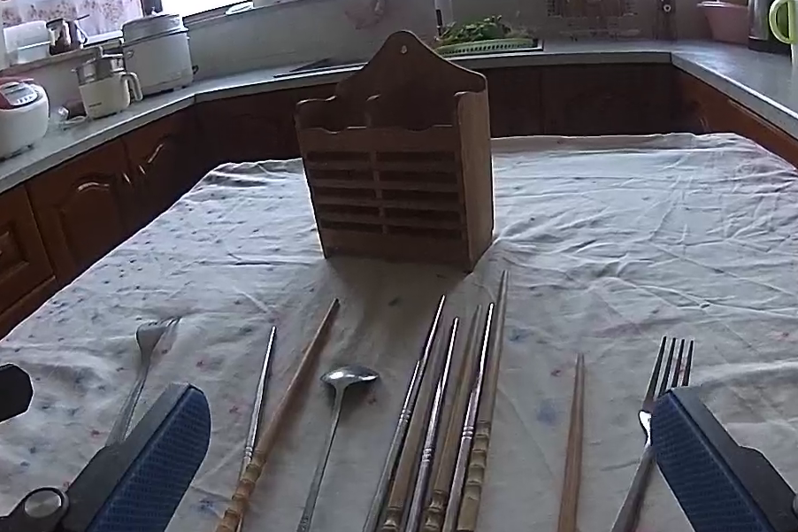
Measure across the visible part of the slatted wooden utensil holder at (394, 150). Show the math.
Physical size ≈ 19.0 cm
Opposite edges: (388, 39), (400, 261)
Size in the image = √((400 - 388)² + (261 - 39)²) = 222 px
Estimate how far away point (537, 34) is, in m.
1.74
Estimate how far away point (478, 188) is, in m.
0.43
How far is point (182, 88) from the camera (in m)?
1.81
